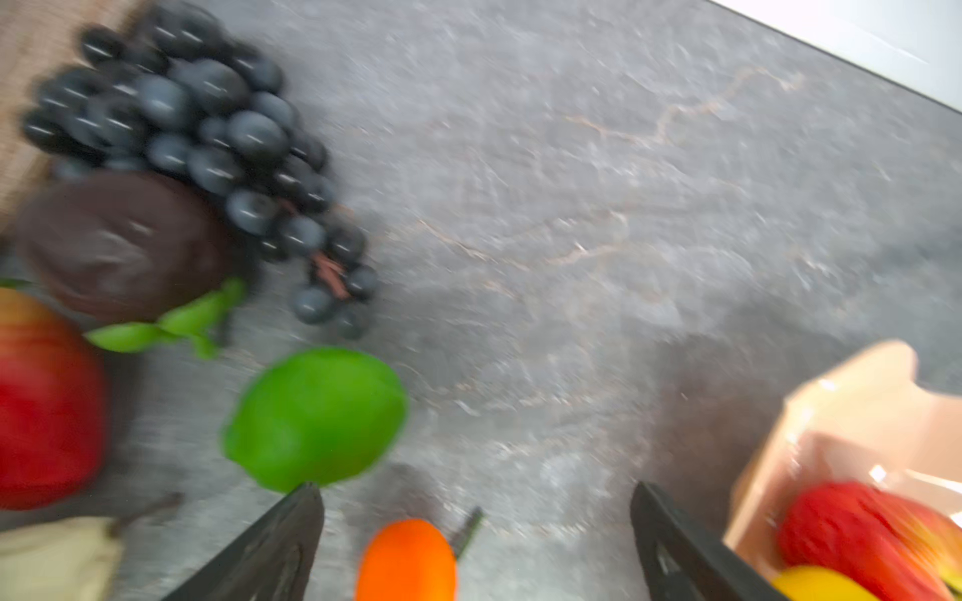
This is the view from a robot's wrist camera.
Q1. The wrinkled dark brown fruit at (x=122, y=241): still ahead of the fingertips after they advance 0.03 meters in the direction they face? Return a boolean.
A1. True

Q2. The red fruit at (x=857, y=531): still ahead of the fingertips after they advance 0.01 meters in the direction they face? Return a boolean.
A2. True

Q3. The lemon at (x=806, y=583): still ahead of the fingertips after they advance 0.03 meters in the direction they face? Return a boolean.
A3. False

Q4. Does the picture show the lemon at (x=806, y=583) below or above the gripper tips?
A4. Below.

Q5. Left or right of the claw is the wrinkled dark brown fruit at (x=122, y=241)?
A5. Left.

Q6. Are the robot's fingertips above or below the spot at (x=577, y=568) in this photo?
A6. Above.

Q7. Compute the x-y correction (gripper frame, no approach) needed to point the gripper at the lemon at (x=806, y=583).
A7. 5.3 inches right, 2.7 inches down.

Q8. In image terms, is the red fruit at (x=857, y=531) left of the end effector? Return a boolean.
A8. False

